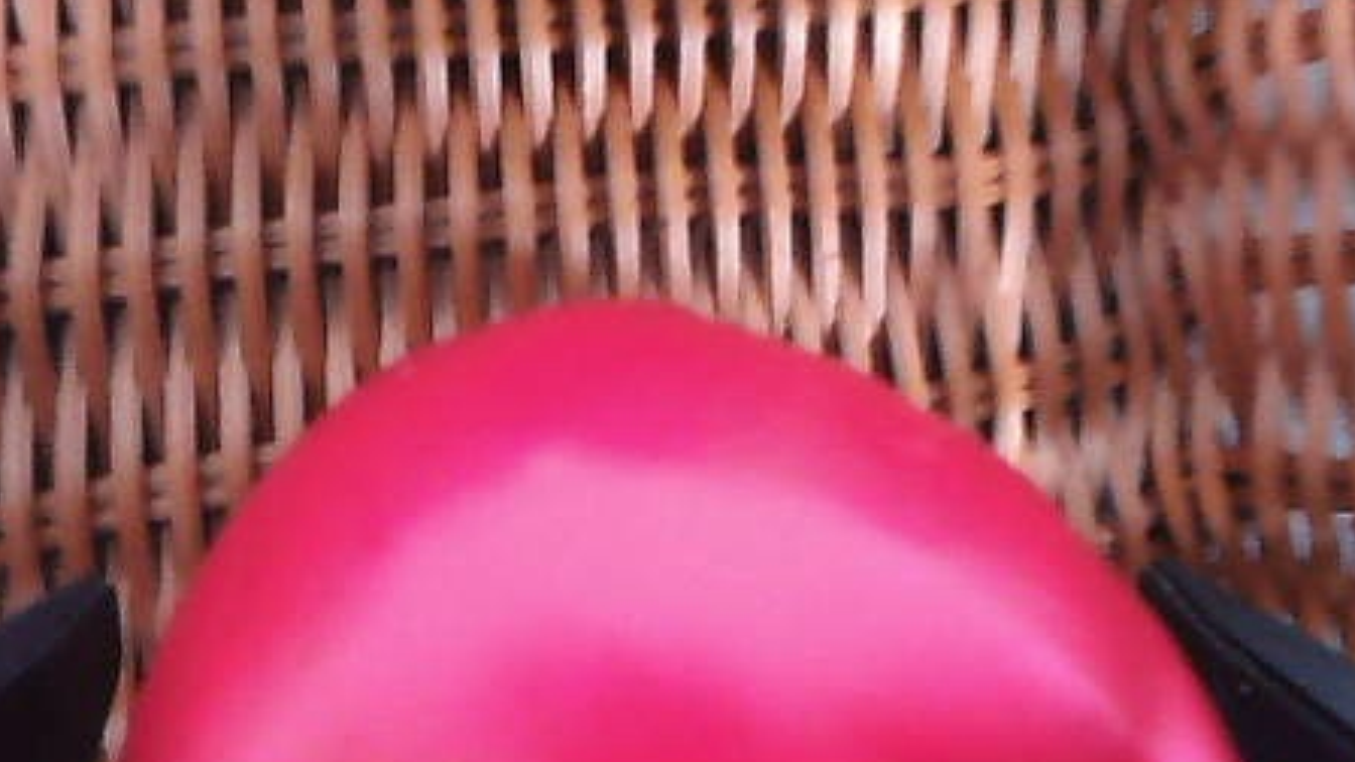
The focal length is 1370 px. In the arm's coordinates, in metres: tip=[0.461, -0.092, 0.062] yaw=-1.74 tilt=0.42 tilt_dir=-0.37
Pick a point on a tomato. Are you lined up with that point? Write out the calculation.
Tomato: at (627, 615)
Spot straight below the gripper: (644, 607)
Gap right in the image ≈ -0.007 m
Gap up in the image ≈ 0.009 m
Image right, in the arm's axes = (cos(yaw), sin(yaw)) = (cos(-1.74), sin(-1.74)) = (-0.168, -0.986)
Image up, in the arm's axes = (-sin(yaw), cos(yaw)) = (0.986, -0.168)
Move = gap right × image right + gap up × image up = -0.007 × (-0.168, -0.986) + 0.009 × (0.986, -0.168) = (0.010, 0.005) m
Target = tip + move = (0.461, -0.092) + (0.010, 0.005) = (0.471, -0.087) m
Distance to move = √(0.010² + 0.005²) = 0.011 m
Lined up (within 0.02 m)? 0.011 < 0.02, so yes
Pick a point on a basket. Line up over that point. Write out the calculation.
Basket: at (110, 101)
Spot straight below the gripper: (644, 607)
Gap right in the image ≈ -0.053 m
Gap up in the image ≈ 0.049 m
Image right, in the arm's axes = (cos(yaw), sin(yaw)) = (cos(-1.74), sin(-1.74)) = (-0.168, -0.986)
Image up, in the arm's axes = (-sin(yaw), cos(yaw)) = (0.986, -0.168)
Move = gap right × image right + gap up × image up = -0.053 × (-0.168, -0.986) + 0.049 × (0.986, -0.168) = (0.057, 0.044) m
Target = tip + move = (0.461, -0.092) + (0.057, 0.044) = (0.518, -0.048) m
Distance to move = √(0.057² + 0.044²) = 0.072 m
Lined up to begin with (within 0.02 m)? 0.072 ≥ 0.02, so no
